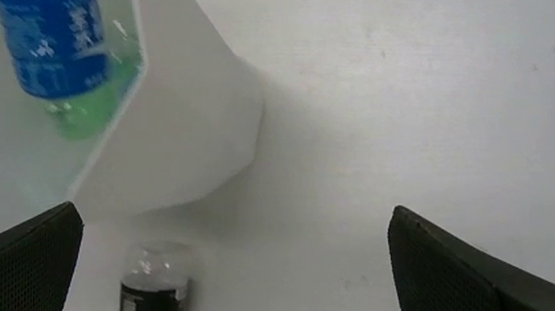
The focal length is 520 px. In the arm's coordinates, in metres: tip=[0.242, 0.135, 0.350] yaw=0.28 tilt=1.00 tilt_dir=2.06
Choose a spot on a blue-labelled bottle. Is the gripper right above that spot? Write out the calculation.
Blue-labelled bottle: at (47, 1)
Where the gripper would land: (363, 208)
Gap right in the image ~ -0.161 m
Gap up in the image ~ 0.124 m
Image right, in the arm's axes = (cos(yaw), sin(yaw)) = (cos(0.28), sin(0.28)) = (0.961, 0.276)
Image up, in the arm's axes = (-sin(yaw), cos(yaw)) = (-0.276, 0.961)
Move = gap right * image right + gap up * image up = -0.161 * (0.961, 0.276) + 0.124 * (-0.276, 0.961) = (-0.189, 0.075) m
New position = tip + move = (0.242, 0.135) + (-0.189, 0.075) = (0.053, 0.210) m
Distance to move = sqrt((-0.189)**2 + 0.075**2) = 0.203 m
Lined up (within 0.02 m)? 0.203 >= 0.02, so no
